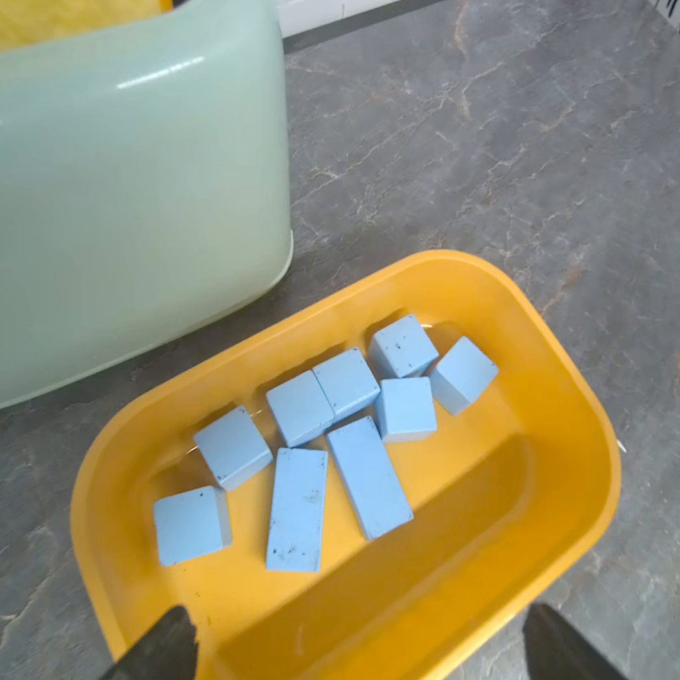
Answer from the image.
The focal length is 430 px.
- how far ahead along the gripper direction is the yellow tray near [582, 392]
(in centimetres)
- 14.1 cm
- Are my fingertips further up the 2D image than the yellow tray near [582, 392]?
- no
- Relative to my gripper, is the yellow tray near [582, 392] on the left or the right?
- right
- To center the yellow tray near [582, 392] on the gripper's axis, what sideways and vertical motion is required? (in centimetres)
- 12.2 cm to the right, then 2.9 cm down
